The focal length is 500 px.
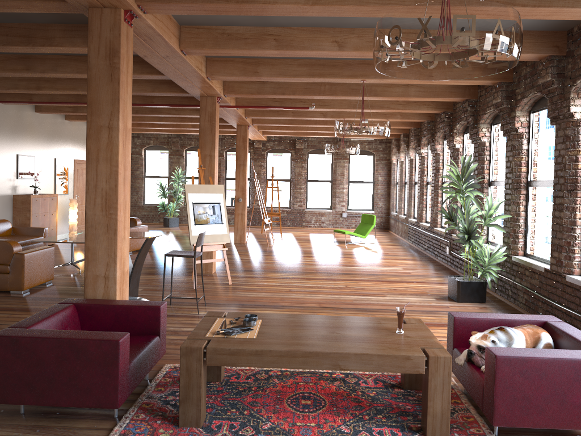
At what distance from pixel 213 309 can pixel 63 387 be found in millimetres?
3200

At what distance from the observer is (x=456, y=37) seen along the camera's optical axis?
2468mm

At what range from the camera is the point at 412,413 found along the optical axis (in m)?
3.56

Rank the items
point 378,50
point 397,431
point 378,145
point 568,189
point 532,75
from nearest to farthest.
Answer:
point 378,50
point 397,431
point 568,189
point 532,75
point 378,145

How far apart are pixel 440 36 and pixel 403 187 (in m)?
13.6

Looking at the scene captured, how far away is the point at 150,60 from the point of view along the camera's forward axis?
616cm

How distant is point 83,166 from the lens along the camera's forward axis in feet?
47.4

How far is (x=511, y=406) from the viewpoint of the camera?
10.2ft

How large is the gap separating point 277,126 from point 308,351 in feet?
38.3

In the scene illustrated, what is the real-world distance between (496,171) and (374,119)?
267 centimetres

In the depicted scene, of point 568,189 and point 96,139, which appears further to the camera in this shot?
point 568,189

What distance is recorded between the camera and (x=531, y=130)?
690 centimetres

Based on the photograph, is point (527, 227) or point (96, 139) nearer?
point (96, 139)

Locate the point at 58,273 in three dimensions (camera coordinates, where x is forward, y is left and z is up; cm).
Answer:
(849, 392, -133)

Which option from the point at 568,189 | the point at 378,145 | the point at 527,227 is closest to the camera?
the point at 568,189

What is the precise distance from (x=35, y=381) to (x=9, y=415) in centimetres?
44

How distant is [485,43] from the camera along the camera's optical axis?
8.13 feet

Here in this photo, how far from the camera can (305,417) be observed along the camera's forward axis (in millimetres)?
3458

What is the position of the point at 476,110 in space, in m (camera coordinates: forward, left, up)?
(8.53, -3.16, 1.42)

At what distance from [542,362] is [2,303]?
619 cm

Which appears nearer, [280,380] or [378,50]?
[378,50]

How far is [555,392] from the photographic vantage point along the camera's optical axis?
3.09m

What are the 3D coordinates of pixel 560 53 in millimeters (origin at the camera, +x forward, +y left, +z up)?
(5587, -3005, 1568)
